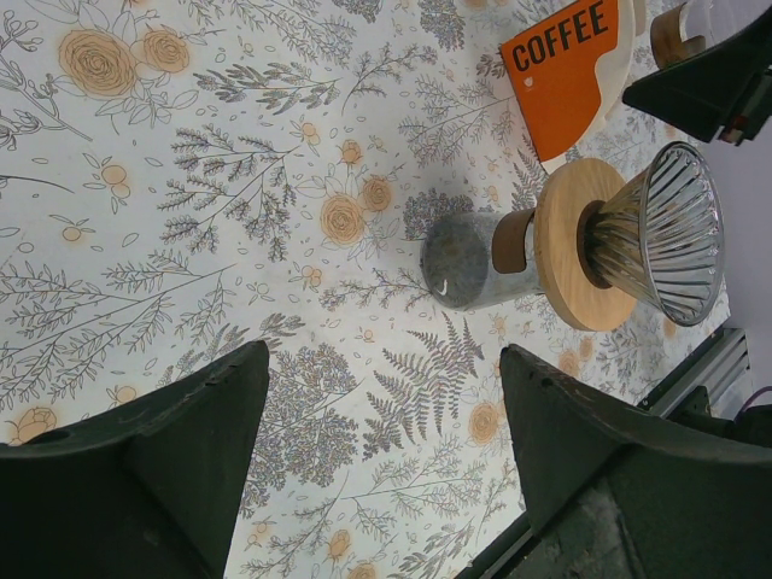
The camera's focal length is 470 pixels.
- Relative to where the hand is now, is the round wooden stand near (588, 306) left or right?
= right
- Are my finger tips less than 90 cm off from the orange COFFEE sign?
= Yes
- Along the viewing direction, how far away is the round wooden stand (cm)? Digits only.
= 30.9
